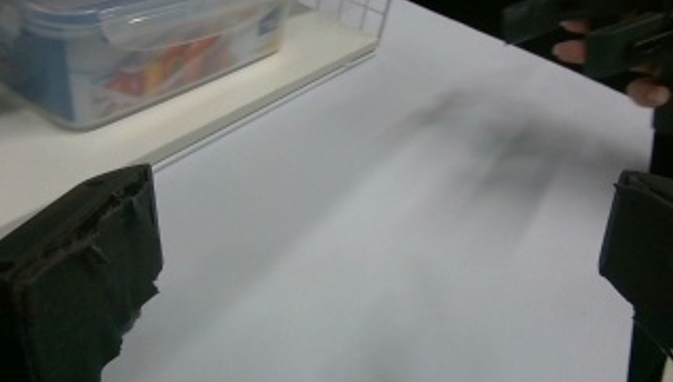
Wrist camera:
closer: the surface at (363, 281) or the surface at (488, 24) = surface at (363, 281)
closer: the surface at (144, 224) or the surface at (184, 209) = surface at (144, 224)
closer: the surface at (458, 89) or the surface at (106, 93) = surface at (106, 93)
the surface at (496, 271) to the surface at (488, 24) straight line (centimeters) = 48.0
